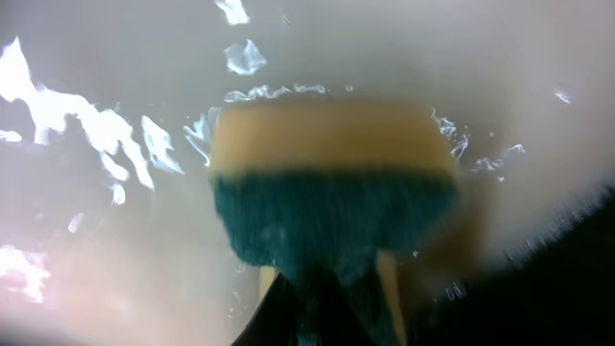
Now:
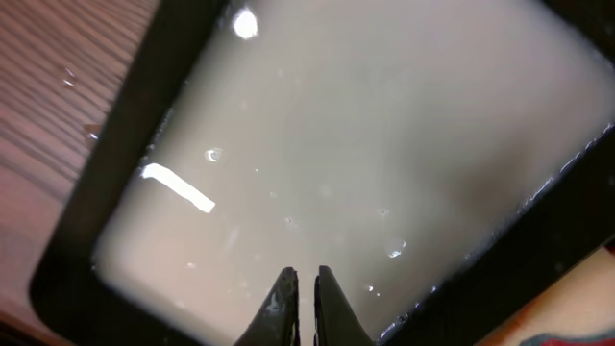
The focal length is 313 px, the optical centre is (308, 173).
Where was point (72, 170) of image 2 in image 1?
out of view
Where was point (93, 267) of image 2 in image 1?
out of view
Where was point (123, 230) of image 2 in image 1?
out of view
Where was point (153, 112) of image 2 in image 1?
out of view
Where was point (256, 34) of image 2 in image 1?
out of view
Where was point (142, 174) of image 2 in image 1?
out of view
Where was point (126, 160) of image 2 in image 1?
out of view
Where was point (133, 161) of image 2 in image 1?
out of view
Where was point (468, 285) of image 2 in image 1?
[507, 289]
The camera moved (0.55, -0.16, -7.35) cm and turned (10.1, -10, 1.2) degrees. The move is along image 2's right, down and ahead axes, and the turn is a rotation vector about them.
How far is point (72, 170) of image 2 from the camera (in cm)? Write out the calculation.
Match in image 1: out of view, so can't triangulate
Estimated depth ≈ 17.6 cm
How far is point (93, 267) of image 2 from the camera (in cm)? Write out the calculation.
Match in image 1: out of view, so can't triangulate
Estimated depth ≈ 19.2 cm
